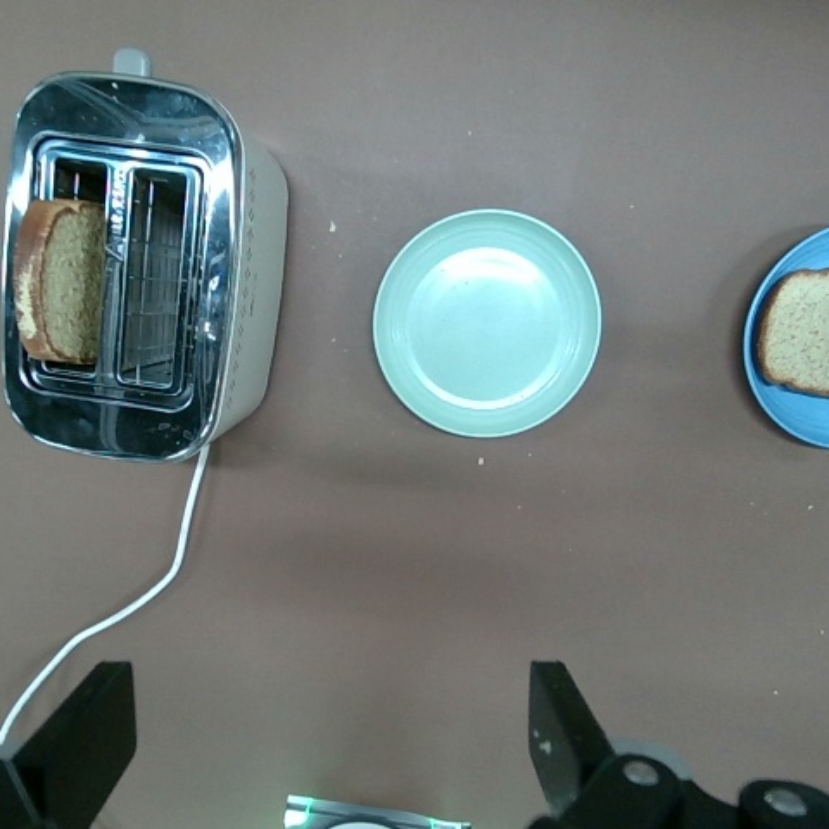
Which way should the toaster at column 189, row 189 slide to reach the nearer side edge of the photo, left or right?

left

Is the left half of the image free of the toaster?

no

